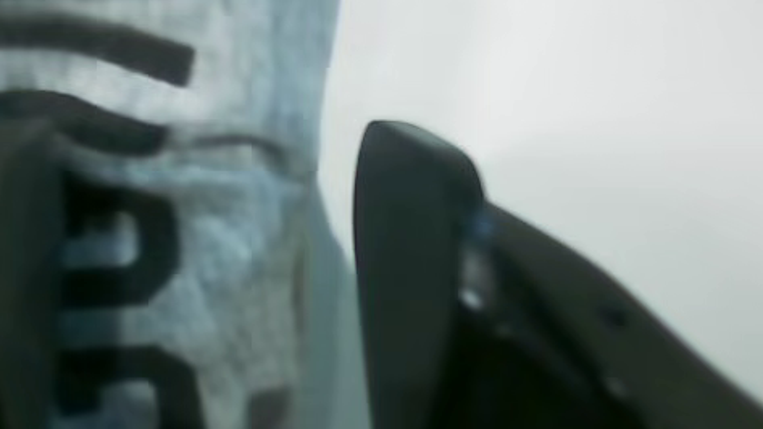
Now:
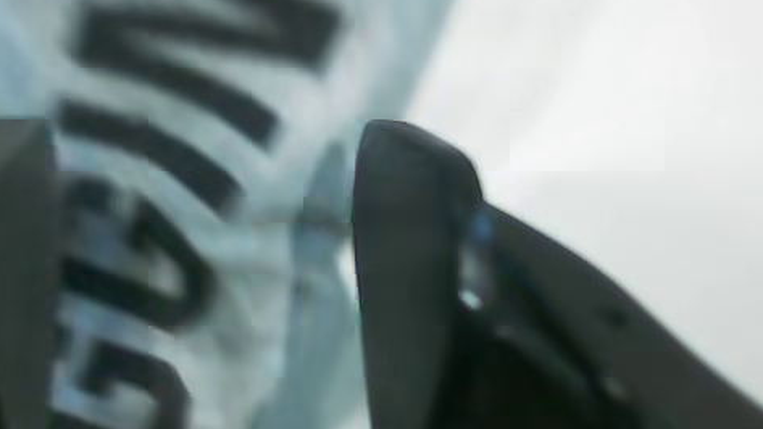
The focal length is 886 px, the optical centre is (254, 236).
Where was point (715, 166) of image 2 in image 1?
[501, 78]
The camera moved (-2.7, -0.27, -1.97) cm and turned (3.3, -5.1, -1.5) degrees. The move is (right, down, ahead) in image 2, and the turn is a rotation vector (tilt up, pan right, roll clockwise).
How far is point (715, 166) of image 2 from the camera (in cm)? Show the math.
Match in image 1: (501, 78)
Lens distortion: small
Corrected for the turn = (501, 78) rotated by (-3.3, 5.1, 1.5) degrees = (589, 134)
Shift in x = 589 - 715 = -126 px
Pixels from centre = 589 - 254 = 335 px
Depth = (focal length * move right - pixels from centre * move ahead) / shift = (886 * (-2.7) - 335 * (-1.97)) / (-126) = (-2392.2 - (-659.95)) / (-126) = -1732.25 / (-126) = 13.7 cm
